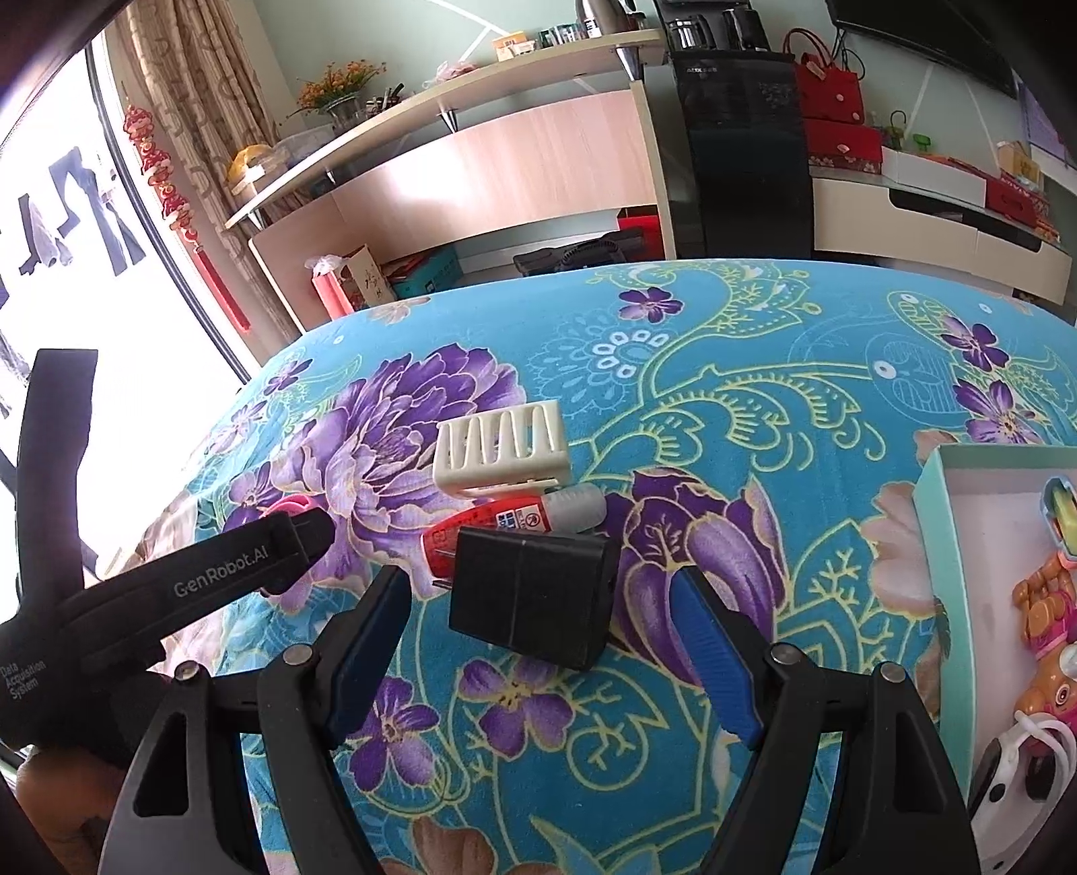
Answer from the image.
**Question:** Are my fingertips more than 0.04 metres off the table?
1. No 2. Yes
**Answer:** 1. No

